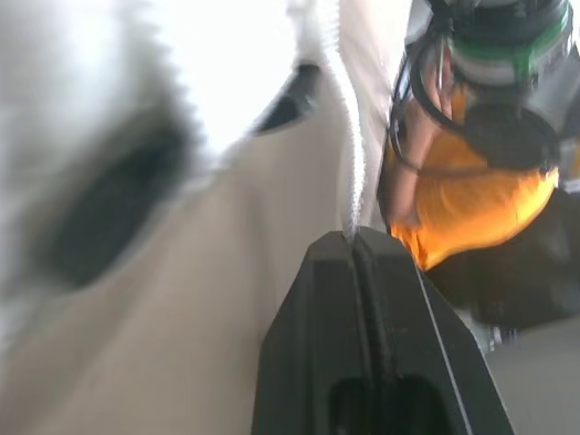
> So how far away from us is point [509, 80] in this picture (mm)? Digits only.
219
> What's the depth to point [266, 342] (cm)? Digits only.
6.7
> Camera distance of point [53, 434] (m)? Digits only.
0.087
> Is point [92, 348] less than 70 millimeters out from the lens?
Nope
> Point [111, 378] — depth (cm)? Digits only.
9.8
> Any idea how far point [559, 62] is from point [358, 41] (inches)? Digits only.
4.8
